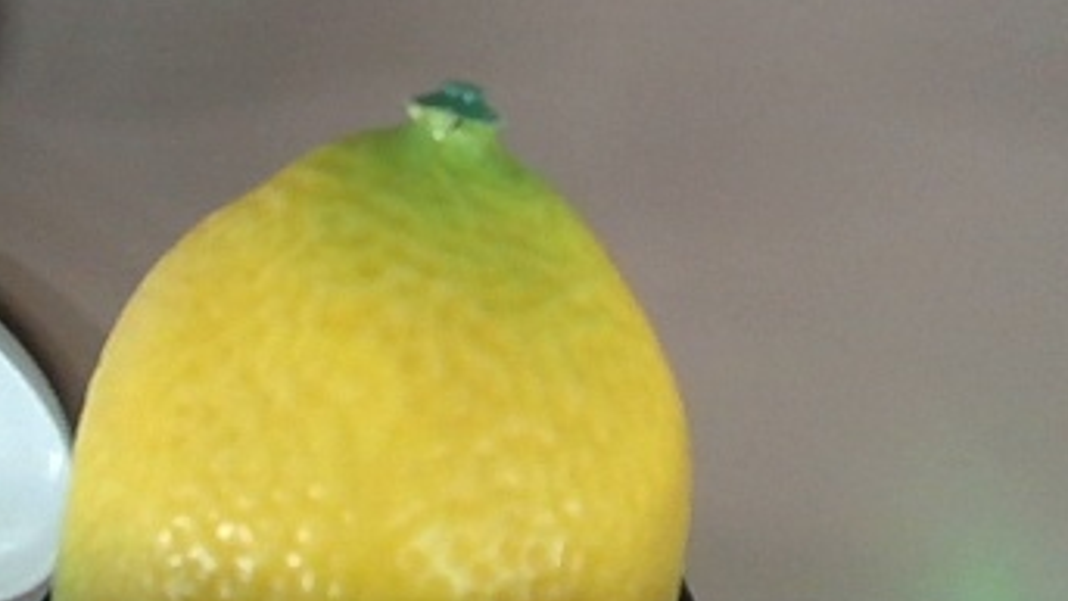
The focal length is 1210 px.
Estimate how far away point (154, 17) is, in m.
0.353
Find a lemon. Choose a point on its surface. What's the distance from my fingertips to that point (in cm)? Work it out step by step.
Where the fingertips would meet: at (373, 587), depth ≈ 16.4 cm
Lemon: at (365, 586), depth ≈ 9.9 cm
Forward = object depth - fingertip depth = 9.9 - 16.4 = -6.5 cm
Right of the fingertips ≈ 0.4 cm
Down from the fingertips ≈ -2.4 cm
Total distance = √(forward² + right² + down²) = √((-6.5)² + 0.4² + (-2.4)²) = 6.9 cm
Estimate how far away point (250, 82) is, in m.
0.359
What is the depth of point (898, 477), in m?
0.398
